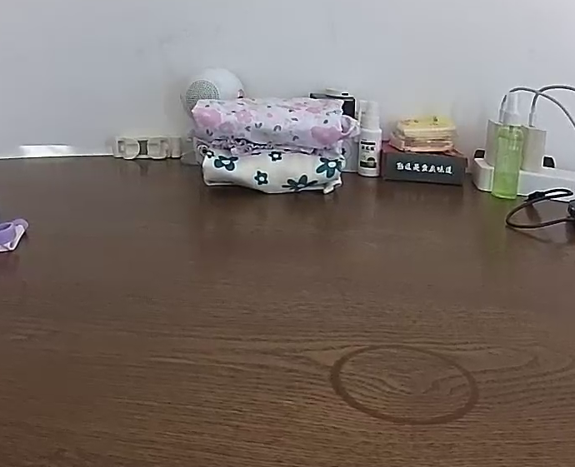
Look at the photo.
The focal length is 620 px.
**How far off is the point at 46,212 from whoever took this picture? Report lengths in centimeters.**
59.9 centimeters

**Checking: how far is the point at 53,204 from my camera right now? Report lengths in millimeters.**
627 millimeters

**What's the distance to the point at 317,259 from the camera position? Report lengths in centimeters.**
48.1 centimeters

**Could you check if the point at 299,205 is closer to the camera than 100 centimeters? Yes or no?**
yes

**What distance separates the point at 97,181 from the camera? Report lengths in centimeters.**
72.7 centimeters

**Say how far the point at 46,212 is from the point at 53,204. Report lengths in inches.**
1.2 inches

